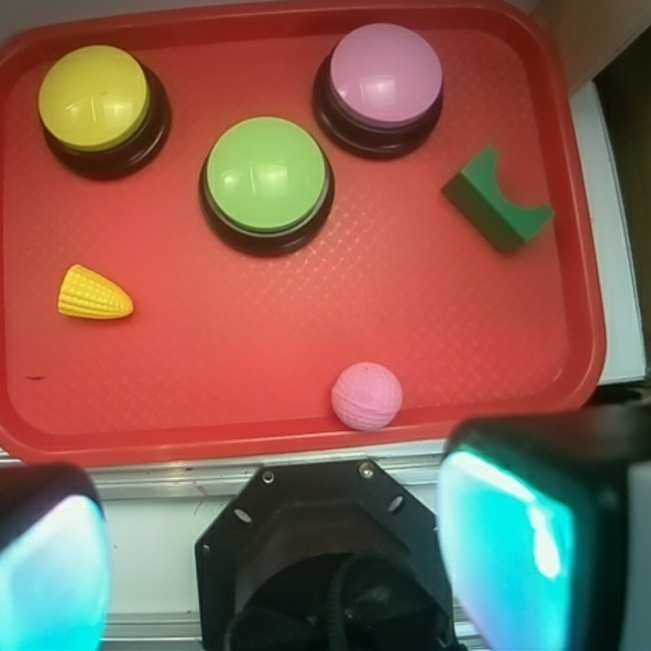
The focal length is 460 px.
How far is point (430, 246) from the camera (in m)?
0.319
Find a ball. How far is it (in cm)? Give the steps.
Pixel: (366, 396)
Edge pixels: (331, 396), (403, 396)
Size in the image = 403 - 331 = 72 px
Physical size ~ 4.6 cm
Depth = focal length * physical size / size in the image = 460 * 4.6 / 72 = 29.4 cm
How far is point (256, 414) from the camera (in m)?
0.307
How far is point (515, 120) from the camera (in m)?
0.331
